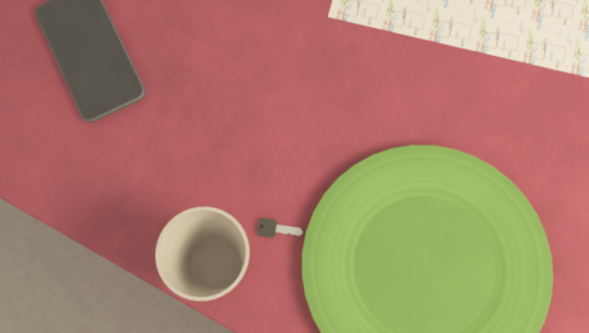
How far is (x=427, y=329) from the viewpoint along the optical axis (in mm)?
652

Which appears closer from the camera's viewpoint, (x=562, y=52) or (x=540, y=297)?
(x=540, y=297)

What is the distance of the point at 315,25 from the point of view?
73.5 centimetres

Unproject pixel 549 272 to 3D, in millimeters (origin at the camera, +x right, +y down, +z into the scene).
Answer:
(251, 104, 654)

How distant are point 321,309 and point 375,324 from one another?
0.179 ft

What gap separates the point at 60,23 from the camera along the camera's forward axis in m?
0.731

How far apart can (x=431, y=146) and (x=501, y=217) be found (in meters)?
0.100

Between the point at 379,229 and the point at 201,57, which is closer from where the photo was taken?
the point at 379,229

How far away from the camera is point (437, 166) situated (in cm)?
68.3

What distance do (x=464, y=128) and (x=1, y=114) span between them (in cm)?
49.4

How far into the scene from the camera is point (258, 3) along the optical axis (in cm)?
74.2

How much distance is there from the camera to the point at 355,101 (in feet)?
2.340

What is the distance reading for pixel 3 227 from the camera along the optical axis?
153.9 centimetres

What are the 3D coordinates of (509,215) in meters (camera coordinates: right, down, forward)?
(0.216, 0.049, 0.671)

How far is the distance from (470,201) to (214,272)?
270 millimetres

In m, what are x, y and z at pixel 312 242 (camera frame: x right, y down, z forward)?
(0.018, 0.076, 0.665)

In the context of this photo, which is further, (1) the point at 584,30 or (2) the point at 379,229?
(1) the point at 584,30

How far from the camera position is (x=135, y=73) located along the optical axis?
0.716m

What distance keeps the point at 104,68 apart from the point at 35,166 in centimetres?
12.7

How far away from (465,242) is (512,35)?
0.236m

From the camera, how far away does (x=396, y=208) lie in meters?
0.681
